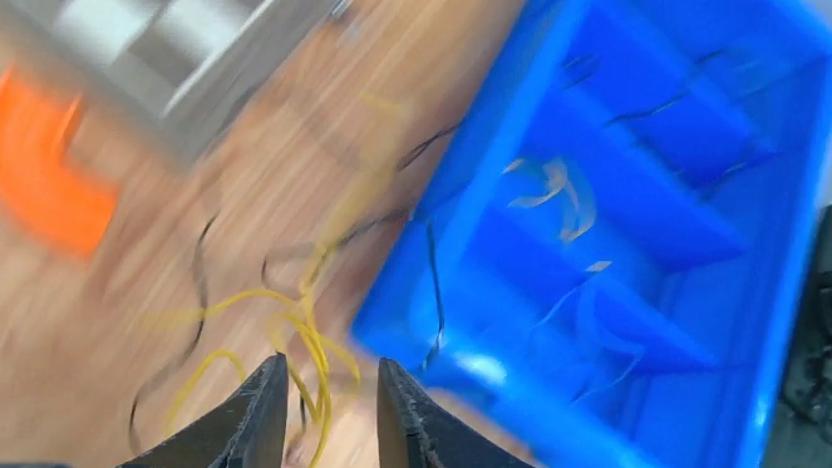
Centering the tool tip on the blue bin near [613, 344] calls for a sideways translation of 6.6 in right.
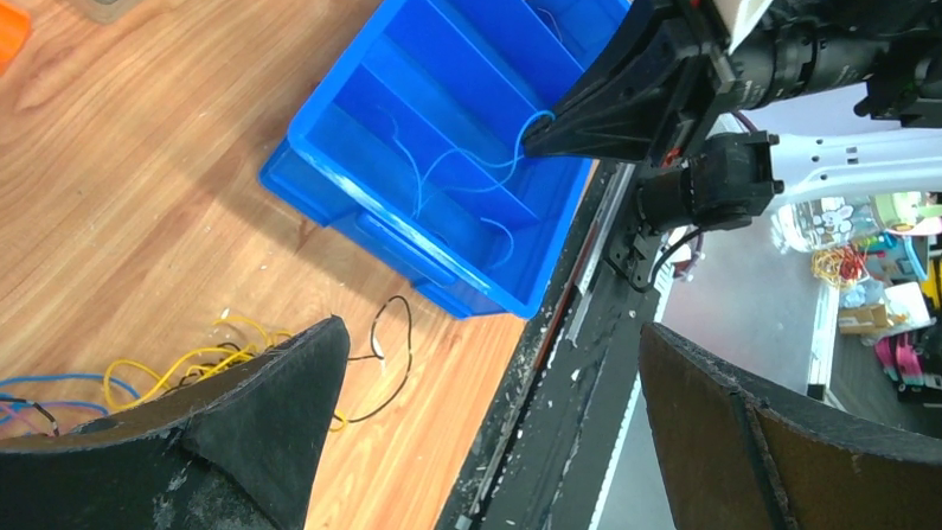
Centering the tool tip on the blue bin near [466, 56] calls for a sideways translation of 0.9 in left.
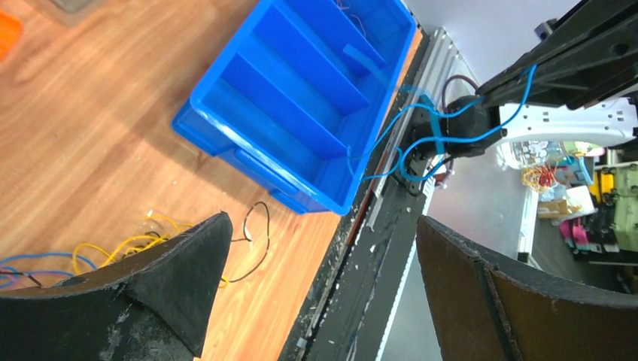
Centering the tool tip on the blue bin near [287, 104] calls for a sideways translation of 1.7 in left.
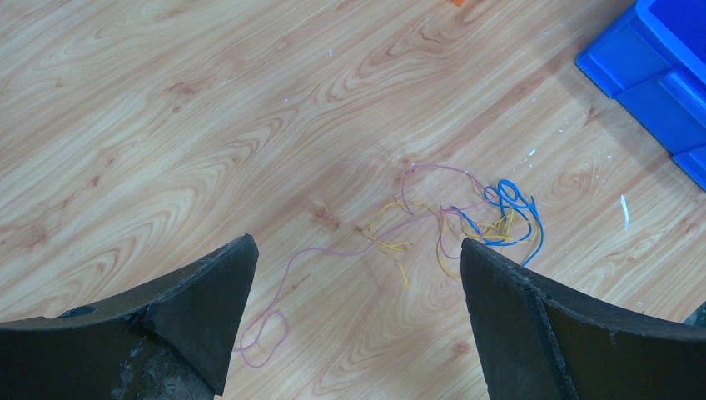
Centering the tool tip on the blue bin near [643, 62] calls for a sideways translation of 9.5 in right.
